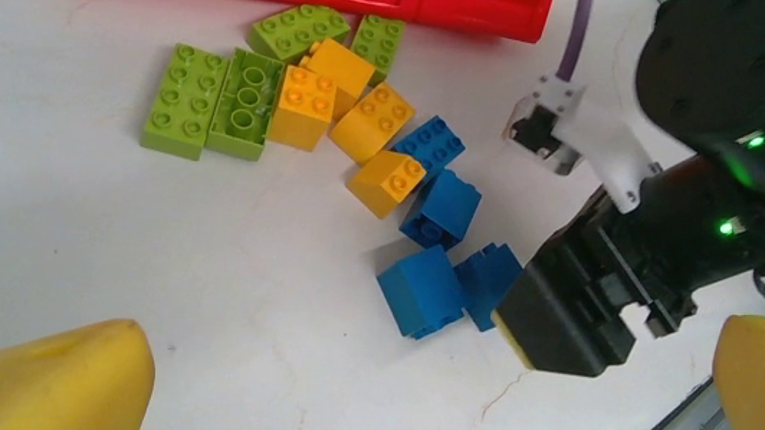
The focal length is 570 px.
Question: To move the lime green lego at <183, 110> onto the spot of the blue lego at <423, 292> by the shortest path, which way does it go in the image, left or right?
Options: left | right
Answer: right

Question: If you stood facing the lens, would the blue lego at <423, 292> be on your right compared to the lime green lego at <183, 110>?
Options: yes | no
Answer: no

